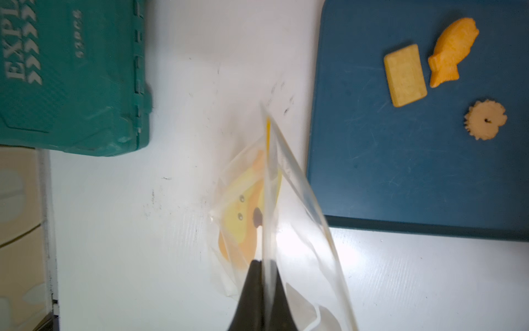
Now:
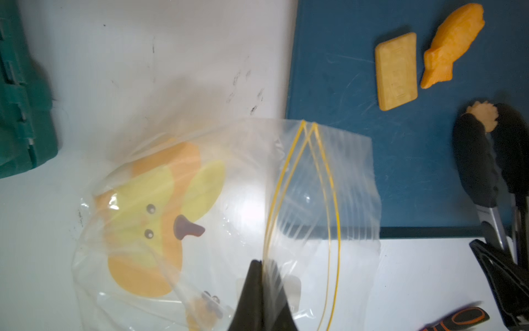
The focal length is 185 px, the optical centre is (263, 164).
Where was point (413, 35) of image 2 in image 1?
[415, 45]
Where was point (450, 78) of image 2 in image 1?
[456, 77]
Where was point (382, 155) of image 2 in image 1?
[402, 147]
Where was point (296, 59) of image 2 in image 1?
[319, 71]
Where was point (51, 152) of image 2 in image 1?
[145, 141]
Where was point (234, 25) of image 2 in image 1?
[273, 52]
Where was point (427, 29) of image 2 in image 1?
[428, 41]
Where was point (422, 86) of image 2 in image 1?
[431, 85]
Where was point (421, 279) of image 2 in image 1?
[470, 291]
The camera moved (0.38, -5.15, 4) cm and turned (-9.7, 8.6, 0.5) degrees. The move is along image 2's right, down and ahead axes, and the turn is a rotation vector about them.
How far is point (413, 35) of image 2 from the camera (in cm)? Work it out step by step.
In image 1: (415, 45)
Lens distortion: small, but non-square pixels can throw off triangulation
Depth ≈ 16.1 cm
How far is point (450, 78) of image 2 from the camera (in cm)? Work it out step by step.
In image 1: (456, 77)
Lens distortion: small
Without the rotation = (456, 77) rotated by (9.7, -8.6, -0.5) degrees = (419, 49)
Shift in x = 419 − 450 = -31 px
Pixels from centre = 419 − 263 = 156 px
Depth = (focal length × move right − pixels from centre × move ahead) / shift = (185 × 0.38 − 156 × 4) / (-31) = (70.3 − 624) / (-31) = -553.7 / (-31) = 17.9 cm
